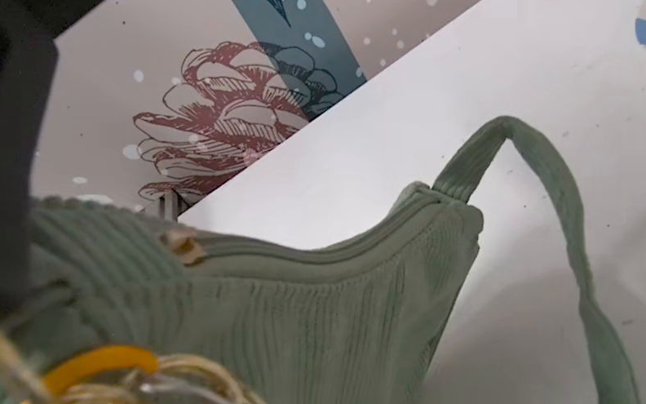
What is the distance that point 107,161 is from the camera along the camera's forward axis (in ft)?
2.267

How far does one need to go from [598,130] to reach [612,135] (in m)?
0.014

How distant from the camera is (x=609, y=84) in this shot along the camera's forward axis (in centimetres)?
39.7

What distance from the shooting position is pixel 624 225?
0.303 meters

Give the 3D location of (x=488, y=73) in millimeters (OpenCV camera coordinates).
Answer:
(152, -105, 499)

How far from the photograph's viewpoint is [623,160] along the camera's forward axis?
0.338 m

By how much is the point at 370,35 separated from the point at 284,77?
0.361 ft

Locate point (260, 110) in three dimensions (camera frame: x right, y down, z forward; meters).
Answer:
(-0.066, -0.094, 0.689)

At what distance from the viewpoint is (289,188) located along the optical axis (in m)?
0.552

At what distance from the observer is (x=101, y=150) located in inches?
26.85

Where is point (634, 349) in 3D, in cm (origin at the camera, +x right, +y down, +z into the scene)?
(15.6, 6.8, 24.6)

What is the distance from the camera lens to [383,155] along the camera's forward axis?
502 millimetres

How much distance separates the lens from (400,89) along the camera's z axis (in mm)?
568

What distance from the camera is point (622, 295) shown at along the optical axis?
271 mm
